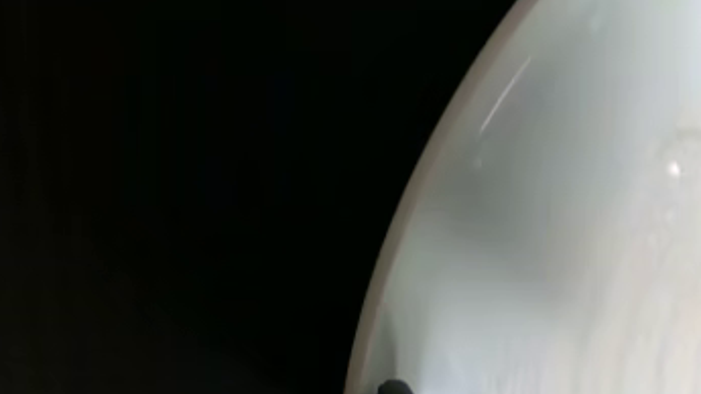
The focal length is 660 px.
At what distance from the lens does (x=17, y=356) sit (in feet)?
0.299

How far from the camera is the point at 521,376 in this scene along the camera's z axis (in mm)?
103

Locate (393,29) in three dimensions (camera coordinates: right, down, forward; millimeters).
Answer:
(6, -22, 87)

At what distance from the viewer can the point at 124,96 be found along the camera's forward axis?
3.28 inches

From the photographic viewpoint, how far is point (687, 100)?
0.095 metres

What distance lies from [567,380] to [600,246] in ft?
0.074

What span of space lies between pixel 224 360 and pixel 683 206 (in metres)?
0.072

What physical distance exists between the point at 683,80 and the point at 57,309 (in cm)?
9.4

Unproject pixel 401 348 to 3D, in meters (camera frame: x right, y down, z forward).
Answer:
(0.008, 0.022, 0.098)

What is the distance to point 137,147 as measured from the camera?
3.36 inches

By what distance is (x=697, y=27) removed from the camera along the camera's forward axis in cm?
9.3

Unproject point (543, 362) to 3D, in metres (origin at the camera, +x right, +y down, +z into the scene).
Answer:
(0.030, 0.026, 0.103)

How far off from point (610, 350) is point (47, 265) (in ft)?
0.277

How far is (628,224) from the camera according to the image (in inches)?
3.88

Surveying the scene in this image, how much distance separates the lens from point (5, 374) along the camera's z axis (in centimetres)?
9.1

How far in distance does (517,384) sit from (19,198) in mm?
77

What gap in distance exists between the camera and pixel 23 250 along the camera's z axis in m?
0.087

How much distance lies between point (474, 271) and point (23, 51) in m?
0.067
